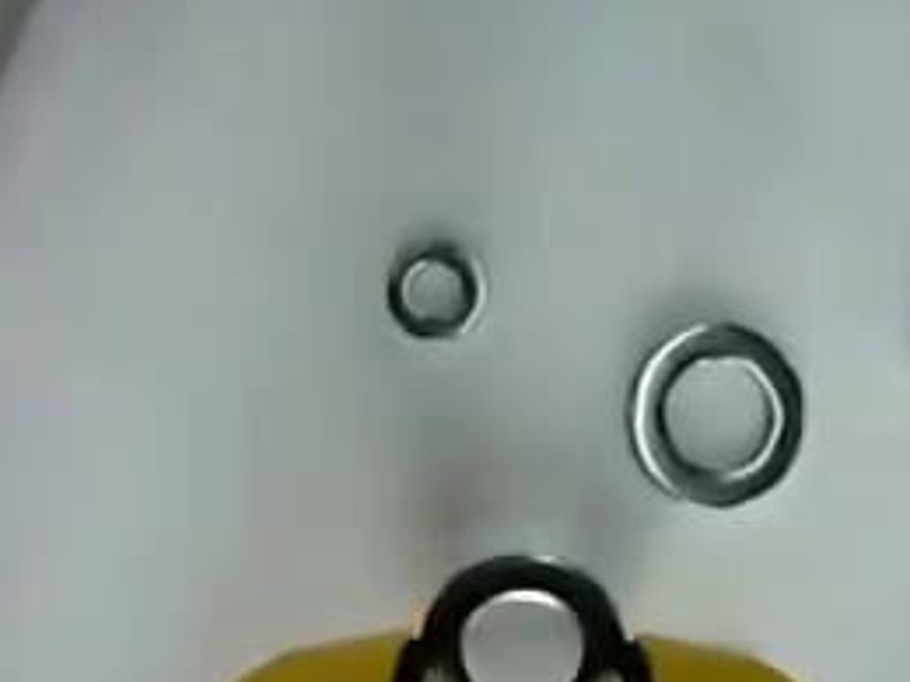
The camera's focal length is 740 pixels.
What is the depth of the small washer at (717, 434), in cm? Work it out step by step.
Actual size ≈ 3.4 cm
Edges: (717, 327), (717, 505)
Apparent size = 505 - 327 = 178 px
Depth = focal length * actual size / apparent size = 740 * 3.4 / 178 = 14.1 cm
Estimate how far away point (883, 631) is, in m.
0.125
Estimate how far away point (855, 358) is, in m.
0.138
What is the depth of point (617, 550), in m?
0.131
